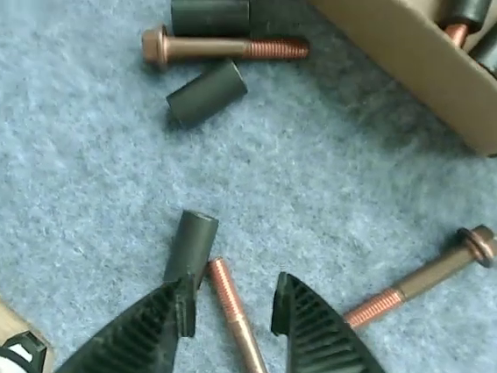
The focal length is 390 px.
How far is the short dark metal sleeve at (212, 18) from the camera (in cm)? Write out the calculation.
True size ≈ 3.3 cm
Edge pixels: (172, 18), (249, 18)
Apparent size = 249 - 172 = 77 px
Depth = focal length * true size / apparent size = 390 * 3.3 / 77 = 16.7 cm
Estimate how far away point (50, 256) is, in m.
0.197
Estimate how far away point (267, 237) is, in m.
0.189
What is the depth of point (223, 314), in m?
0.192
